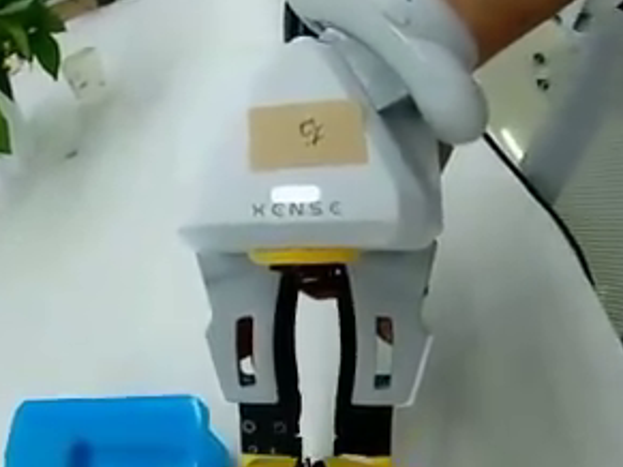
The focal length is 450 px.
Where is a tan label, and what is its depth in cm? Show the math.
Position in the image: (294, 133)
Edge pixels: (249, 139), (363, 131)
Span in the image = √((363 - 249)² + (139 - 131)²) = 114 px
Real span ≈ 2.4 cm
Distance = focal length · real span / span in the image = 450 · 2.4 / 114 = 9.5 cm
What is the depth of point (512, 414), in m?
0.22
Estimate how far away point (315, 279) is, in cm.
17.4
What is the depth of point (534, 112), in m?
1.70
